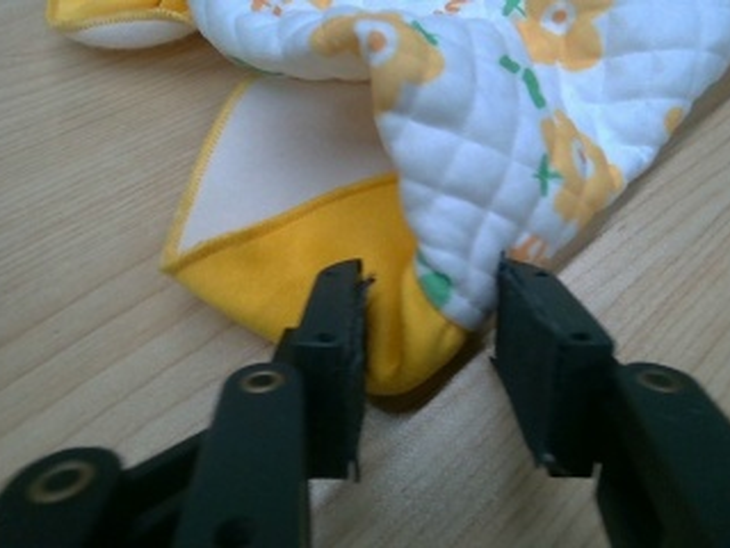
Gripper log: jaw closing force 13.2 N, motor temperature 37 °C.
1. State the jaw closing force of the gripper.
The gripper's jaw closing force is 13.2 N.
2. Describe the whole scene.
A white quilted cloth item with a flower print and yellow edging lies folded on a light wood-grain surface. The two black jaws of a gripper come in from the bottom of the view, on either side of a yellow part of the cloth.
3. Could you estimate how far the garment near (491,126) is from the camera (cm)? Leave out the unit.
8.4
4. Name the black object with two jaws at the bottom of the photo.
A gripper
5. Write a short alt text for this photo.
A black robotic gripper reaches for a quilted, flower-patterned cloth item with yellow trim on a wood-grain surface.
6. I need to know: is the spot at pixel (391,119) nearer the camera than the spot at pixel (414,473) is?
yep
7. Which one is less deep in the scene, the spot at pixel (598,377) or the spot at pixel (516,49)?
spot at pixel (598,377)
